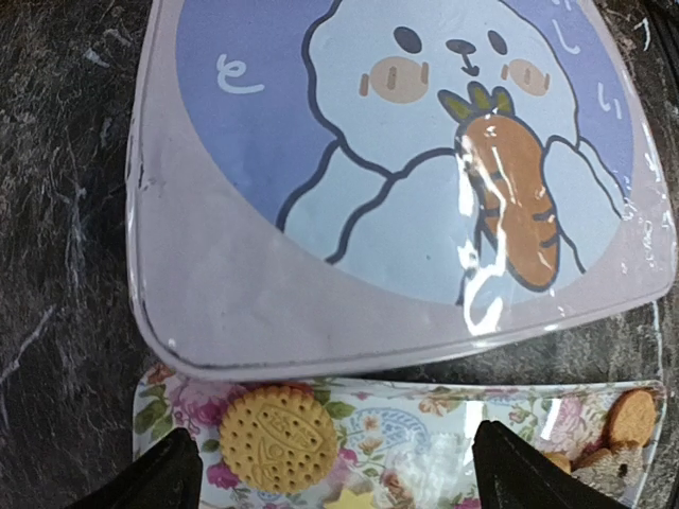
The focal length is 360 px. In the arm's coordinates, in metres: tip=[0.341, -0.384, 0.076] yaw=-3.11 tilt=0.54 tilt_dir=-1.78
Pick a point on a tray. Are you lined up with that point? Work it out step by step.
Tray: pixel (404, 434)
Going straight down, the gripper lands at: (323, 405)
Error right in the image ≈ 0.036 m
Error up in the image ≈ -0.019 m
Image right, in the arm's axes = (cos(yaw), sin(yaw)) = (cos(-3.11), sin(-3.11)) = (-1.000, -0.032)
Image up, in the arm's axes = (-sin(yaw), cos(yaw)) = (0.032, -1.000)
Move = error right · image right + error up · image up = 0.036 · (-1.000, -0.032) + (-0.019) · (0.032, -1.000) = (-0.037, 0.018) m
Goal = tip + move = (0.341, -0.384) + (-0.037, 0.018) = (0.304, -0.366) m
Length of the move = √((-0.037)² + 0.018²) = 0.041 m
Lined up (within 0.02 m)? 0.041 ≥ 0.02, so no
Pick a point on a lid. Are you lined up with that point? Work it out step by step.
Lid: pixel (373, 185)
Going straight down, the gripper lands at: (323, 405)
Error right in the image ≈ 0.006 m
Error up in the image ≈ 0.068 m
Image right, in the arm's axes = (cos(yaw), sin(yaw)) = (cos(-3.11), sin(-3.11)) = (-1.000, -0.032)
Image up, in the arm's axes = (-sin(yaw), cos(yaw)) = (0.032, -1.000)
Move = error right · image right + error up · image up = 0.006 · (-1.000, -0.032) + 0.068 · (0.032, -1.000) = (-0.004, -0.068) m
Goal = tip + move = (0.341, -0.384) + (-0.004, -0.068) = (0.337, -0.452) m
Length of the move = √((-0.004)² + (-0.068)²) = 0.068 m
Lined up (within 0.02 m)? 0.068 ≥ 0.02, so no
